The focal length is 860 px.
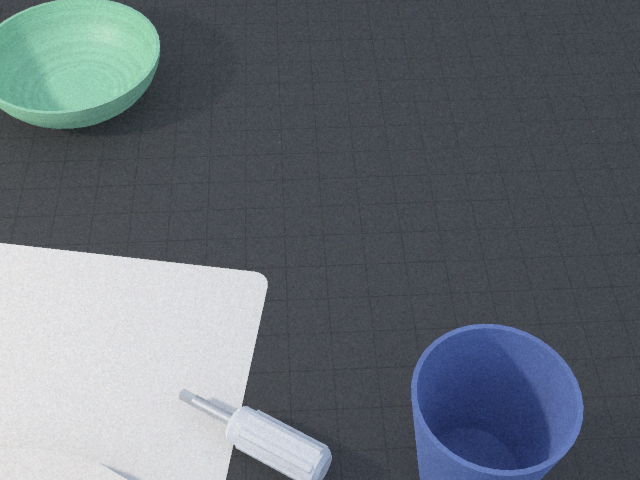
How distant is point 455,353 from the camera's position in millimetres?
493

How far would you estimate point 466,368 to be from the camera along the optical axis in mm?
506

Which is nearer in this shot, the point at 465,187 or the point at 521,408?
the point at 521,408

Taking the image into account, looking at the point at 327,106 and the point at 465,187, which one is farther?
the point at 327,106

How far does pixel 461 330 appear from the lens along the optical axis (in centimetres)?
48.2

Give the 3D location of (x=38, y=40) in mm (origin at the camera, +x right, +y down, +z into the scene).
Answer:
(-252, -178, 767)

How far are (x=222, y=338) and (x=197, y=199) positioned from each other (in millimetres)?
133

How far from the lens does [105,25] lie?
77.4 cm

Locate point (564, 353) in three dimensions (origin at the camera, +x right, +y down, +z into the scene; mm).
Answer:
(168, 78, 588)

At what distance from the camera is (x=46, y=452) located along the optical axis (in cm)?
52.4

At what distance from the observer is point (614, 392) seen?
56.9 cm

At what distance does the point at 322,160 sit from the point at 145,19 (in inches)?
8.02

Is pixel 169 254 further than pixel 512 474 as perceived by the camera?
Yes

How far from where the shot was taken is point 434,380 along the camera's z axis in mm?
496

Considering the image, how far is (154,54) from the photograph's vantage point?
0.736 meters

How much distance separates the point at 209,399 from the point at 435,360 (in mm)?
163

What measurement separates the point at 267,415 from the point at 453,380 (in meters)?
0.119

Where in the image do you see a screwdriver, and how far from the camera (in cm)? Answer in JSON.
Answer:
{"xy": [268, 439], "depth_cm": 51.9}
